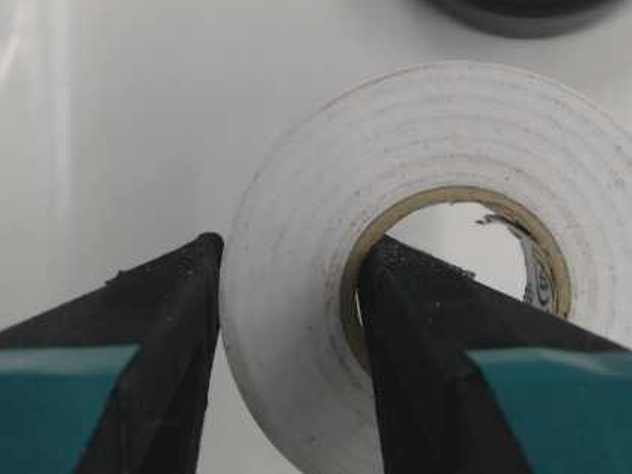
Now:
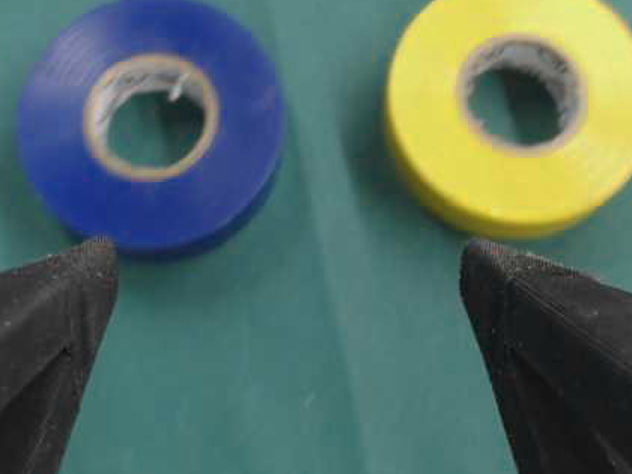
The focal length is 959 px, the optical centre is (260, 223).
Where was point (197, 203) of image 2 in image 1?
out of view
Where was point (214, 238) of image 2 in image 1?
out of view
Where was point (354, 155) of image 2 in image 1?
out of view
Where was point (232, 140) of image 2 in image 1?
out of view
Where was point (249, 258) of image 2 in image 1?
out of view
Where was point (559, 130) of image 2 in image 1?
out of view
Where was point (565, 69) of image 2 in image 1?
out of view
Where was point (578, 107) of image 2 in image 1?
out of view
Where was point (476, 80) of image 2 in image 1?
out of view
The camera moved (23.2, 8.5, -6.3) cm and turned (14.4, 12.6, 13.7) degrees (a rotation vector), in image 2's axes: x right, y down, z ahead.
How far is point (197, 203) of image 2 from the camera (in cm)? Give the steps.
Match in image 1: out of view, so can't triangulate
Depth by eye ≈ 25.9 cm
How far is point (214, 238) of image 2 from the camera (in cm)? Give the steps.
Match in image 1: out of view, so can't triangulate
Depth by eye ≈ 26.4 cm
